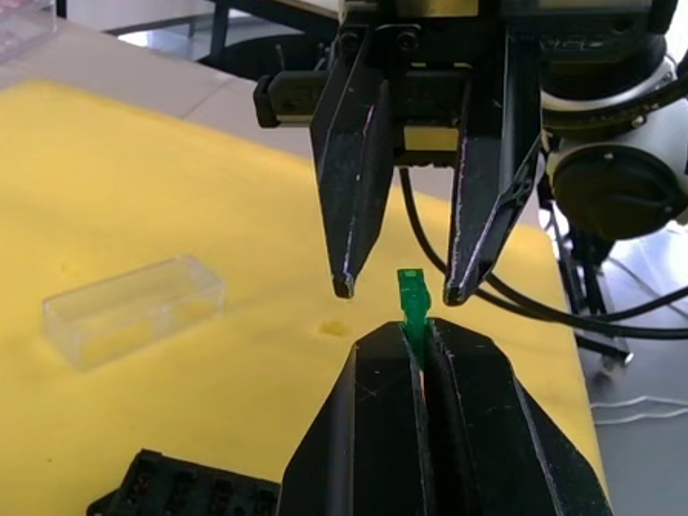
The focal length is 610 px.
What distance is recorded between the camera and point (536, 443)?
0.07 m

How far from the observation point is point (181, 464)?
225 millimetres

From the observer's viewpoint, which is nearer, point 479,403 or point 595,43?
point 479,403

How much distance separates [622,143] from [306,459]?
0.910 feet

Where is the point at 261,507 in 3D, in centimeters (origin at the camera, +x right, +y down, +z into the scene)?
(-3.1, 9.2, 21.9)

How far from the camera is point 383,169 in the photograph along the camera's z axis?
15.1 centimetres

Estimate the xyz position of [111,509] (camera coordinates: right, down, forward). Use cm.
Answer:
(-8.0, 8.7, 20.5)

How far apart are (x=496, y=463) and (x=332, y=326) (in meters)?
0.29

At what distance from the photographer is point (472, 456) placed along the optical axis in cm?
6.3

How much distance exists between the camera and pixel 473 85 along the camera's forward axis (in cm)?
13.8

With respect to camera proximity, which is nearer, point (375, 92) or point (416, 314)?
point (416, 314)

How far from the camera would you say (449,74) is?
15.3 centimetres

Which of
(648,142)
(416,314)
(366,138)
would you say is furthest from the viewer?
(648,142)

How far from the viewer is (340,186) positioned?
126mm

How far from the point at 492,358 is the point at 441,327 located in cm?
1.3

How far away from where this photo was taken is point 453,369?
76 mm

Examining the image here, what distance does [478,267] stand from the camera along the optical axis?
0.12m

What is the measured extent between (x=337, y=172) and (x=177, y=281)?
237 millimetres

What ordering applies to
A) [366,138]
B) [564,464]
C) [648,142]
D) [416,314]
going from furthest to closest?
[648,142] → [366,138] → [416,314] → [564,464]

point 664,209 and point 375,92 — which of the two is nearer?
point 375,92

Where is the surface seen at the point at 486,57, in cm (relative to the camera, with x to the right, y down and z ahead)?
(3.4, -4.8, 14.6)

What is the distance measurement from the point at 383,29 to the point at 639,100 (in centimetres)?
16.0

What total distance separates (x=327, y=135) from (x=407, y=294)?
5.1cm
